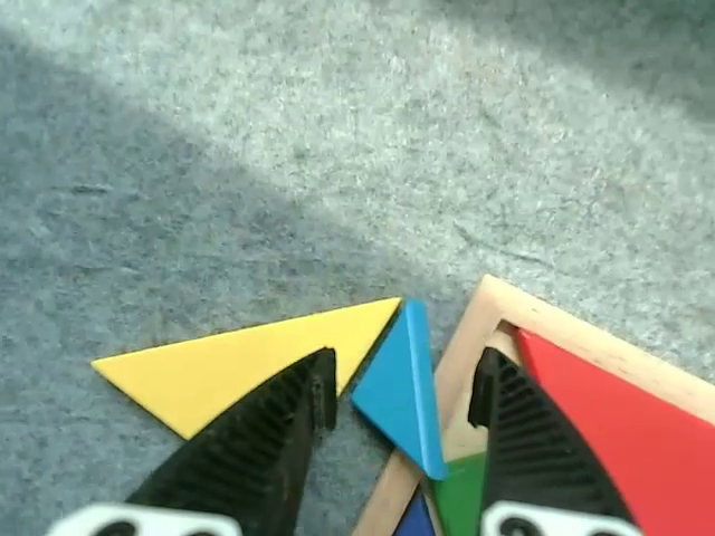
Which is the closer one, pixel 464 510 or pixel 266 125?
pixel 464 510

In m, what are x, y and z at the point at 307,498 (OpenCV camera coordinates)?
(-0.019, 0.068, 0.149)

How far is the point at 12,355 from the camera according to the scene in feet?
0.539

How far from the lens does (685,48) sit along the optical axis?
0.492 feet

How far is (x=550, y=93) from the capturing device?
153 millimetres

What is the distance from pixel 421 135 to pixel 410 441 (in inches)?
3.54

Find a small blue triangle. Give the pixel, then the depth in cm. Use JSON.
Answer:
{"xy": [401, 385], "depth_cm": 13.7}

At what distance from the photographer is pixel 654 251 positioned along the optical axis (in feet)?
0.476

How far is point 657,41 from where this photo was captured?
151mm

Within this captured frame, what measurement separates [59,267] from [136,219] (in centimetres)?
3.0

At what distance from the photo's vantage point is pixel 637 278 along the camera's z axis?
14.5cm

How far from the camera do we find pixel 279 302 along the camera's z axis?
0.511 feet

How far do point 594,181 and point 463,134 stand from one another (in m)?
0.041

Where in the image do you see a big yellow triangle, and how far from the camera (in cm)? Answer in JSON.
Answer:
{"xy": [229, 362], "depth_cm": 14.6}

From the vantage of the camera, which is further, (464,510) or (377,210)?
(377,210)

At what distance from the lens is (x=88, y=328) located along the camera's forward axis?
162 millimetres

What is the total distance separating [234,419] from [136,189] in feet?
0.343

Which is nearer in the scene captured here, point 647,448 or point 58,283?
point 647,448

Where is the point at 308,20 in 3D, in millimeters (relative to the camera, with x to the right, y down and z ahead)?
(-20, -80, 164)
